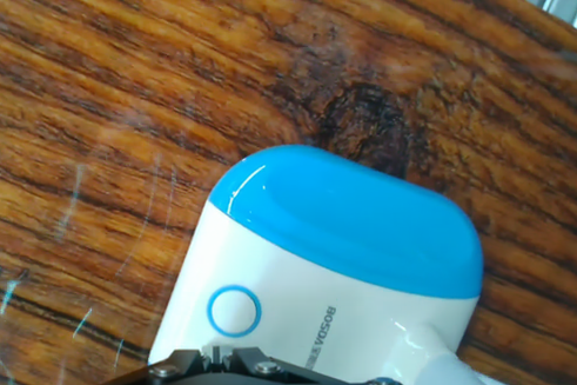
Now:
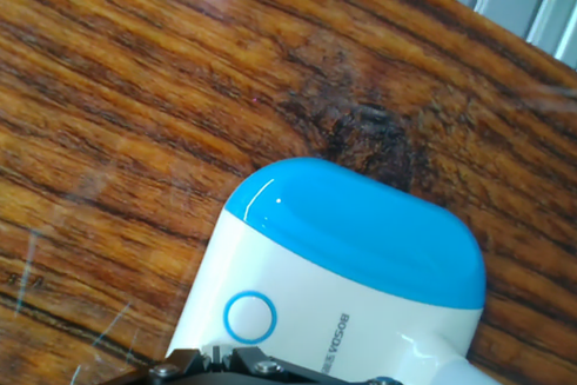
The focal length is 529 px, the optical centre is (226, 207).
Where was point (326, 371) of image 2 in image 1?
[313, 364]
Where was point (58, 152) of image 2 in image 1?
[36, 144]
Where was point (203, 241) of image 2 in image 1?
[189, 231]
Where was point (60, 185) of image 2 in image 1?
[40, 177]
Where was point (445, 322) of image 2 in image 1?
[438, 312]
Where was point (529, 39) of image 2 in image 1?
[544, 6]
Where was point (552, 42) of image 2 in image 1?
[571, 9]
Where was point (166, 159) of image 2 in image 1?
[148, 148]
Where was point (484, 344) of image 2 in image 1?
[482, 328]
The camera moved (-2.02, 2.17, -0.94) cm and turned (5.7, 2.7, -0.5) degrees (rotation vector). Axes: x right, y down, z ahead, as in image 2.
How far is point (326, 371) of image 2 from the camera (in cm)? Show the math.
Same point in image 1: (313, 364)
Lens distortion: small
Without the rotation = (313, 364) rotated by (-5.7, -2.7, 0.5) degrees = (289, 423)
Shift in y = 423 − 371 = 52 px
Pixels from centre = 423 − 207 = 216 px
Depth = (focal length × move down − pixels from centre × move ahead) ÷ shift = (529 × 2.17 − 216 × (-0.94)) ÷ 52 = (1147.93 − (-203.04)) ÷ 52 = 1350.97 ÷ 52 = 26.0 cm
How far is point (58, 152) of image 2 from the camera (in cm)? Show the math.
Same point in image 1: (36, 144)
Lens distortion: small
Without the rotation = (36, 144) rotated by (-5.7, -2.7, 0.5) degrees = (9, 194)
Shift in x = 9 − 58 = -49 px
Pixels from centre = 9 − 226 = -217 px
Depth = (focal length × move right − pixels from centre × move ahead) ÷ shift = (529 × (-2.02) − (-217) × (-0.94)) ÷ (-49) = (-1068.58 − 203.98) ÷ (-49) = -1272.56 ÷ (-49) = 26.0 cm
